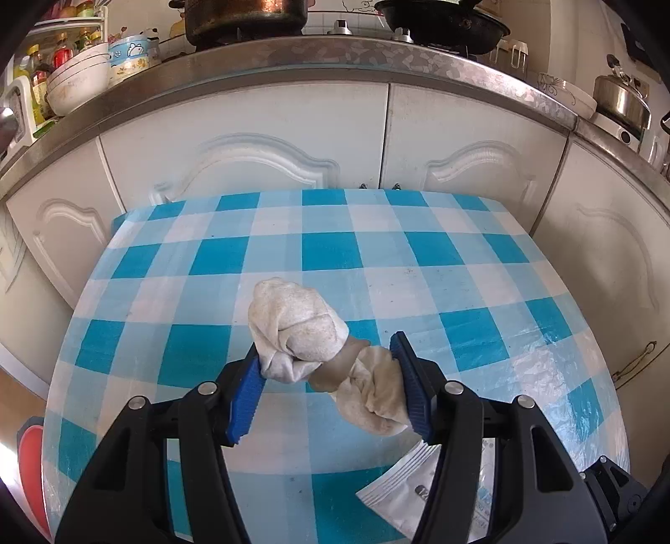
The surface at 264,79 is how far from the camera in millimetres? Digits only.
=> 225
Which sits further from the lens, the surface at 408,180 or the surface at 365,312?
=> surface at 408,180
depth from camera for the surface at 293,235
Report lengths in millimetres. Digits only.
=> 268
